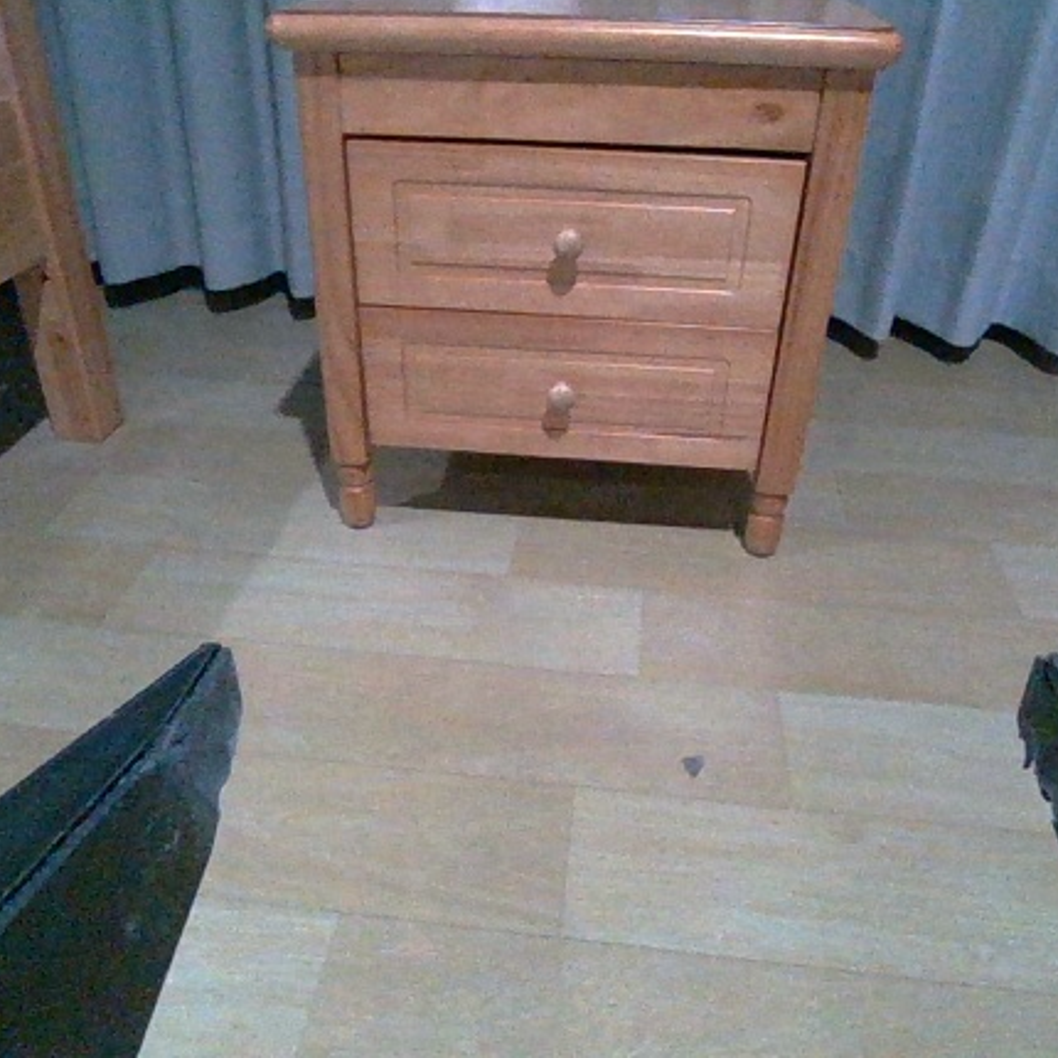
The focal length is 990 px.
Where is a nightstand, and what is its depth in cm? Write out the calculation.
Location: (586, 104)
Edges: (314, 245), (835, 273)
Apparent size = sqrt((835 - 314)^2 + (273 - 245)^2) = 522 px
Real size ≈ 42.8 cm
Depth = focal length * real size / apparent size = 990 * 42.8 / 522 = 81.2 cm
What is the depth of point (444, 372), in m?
0.869
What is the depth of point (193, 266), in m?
1.536
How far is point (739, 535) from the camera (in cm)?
102.9
